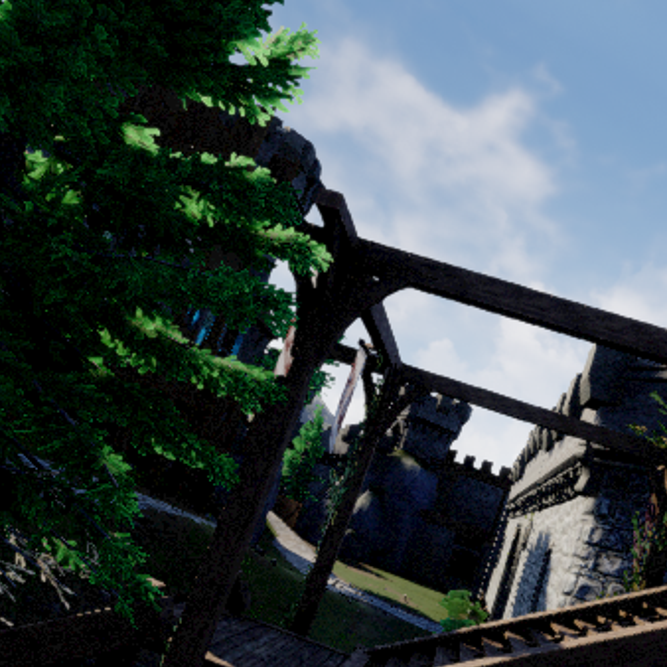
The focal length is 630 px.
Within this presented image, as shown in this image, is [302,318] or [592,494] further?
[592,494]

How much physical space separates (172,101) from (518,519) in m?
30.9

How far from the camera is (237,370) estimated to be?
5354 millimetres

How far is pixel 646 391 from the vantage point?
635 inches

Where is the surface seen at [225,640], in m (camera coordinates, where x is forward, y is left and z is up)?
(9.13, 1.51, -4.47)

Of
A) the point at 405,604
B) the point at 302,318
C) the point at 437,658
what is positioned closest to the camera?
the point at 302,318

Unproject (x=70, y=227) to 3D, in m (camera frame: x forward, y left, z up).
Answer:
(5.05, 1.85, 0.73)

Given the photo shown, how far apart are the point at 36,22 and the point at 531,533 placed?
28.7 metres

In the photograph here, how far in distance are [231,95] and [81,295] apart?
2.63 meters

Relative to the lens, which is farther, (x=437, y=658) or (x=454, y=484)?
(x=454, y=484)

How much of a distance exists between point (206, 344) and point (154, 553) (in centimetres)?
861

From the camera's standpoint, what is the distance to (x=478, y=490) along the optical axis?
61.7m

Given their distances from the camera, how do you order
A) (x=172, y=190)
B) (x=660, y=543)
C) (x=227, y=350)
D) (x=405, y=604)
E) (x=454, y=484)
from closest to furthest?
1. (x=172, y=190)
2. (x=660, y=543)
3. (x=405, y=604)
4. (x=227, y=350)
5. (x=454, y=484)

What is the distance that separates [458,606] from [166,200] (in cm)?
3732

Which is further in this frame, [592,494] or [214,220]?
[592,494]

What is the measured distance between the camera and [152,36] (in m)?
4.74

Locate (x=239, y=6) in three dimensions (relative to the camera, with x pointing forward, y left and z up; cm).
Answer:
(456, 57, 213)

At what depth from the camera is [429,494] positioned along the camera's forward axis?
57.0 m

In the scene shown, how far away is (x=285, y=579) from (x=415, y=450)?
130ft

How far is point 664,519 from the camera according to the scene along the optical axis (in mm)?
10995

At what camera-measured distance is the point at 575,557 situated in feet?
53.6

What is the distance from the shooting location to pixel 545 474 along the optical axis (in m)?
25.1

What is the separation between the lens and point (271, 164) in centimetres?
2609
